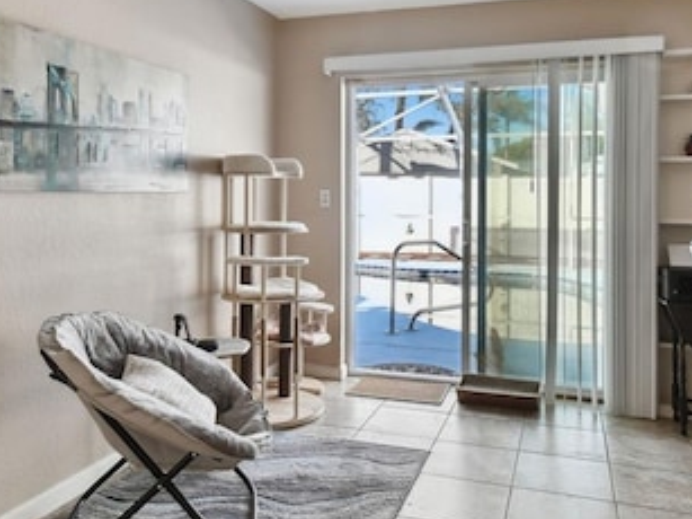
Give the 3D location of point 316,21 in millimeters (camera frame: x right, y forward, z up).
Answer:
(-202, 4215, 1677)

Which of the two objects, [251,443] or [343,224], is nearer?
[251,443]

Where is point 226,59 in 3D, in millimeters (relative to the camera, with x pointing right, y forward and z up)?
(-717, 3672, 1215)

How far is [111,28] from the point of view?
2722 millimetres

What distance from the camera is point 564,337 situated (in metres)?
3.84

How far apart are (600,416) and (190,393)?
2.46 meters

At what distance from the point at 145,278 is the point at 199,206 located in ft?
1.90

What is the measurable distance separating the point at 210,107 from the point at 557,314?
7.95ft

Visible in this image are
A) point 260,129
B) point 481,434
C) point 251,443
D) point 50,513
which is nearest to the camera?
point 251,443

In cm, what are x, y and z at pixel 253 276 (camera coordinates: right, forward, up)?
(-57, 394, -9)

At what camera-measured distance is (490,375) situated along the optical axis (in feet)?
13.3

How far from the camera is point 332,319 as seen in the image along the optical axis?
443 cm

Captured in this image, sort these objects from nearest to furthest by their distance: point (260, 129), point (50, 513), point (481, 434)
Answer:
point (50, 513)
point (481, 434)
point (260, 129)

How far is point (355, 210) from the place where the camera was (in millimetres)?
4369

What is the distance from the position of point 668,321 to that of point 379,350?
234 centimetres

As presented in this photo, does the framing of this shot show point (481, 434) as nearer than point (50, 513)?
No

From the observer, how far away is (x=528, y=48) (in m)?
3.62

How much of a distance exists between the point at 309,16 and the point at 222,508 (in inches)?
124

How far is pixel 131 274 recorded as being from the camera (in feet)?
9.69

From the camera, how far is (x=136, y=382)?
7.22 ft

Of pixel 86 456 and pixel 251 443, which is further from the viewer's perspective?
pixel 86 456

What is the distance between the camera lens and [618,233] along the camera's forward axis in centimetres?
360

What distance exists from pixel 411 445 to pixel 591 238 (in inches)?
63.5
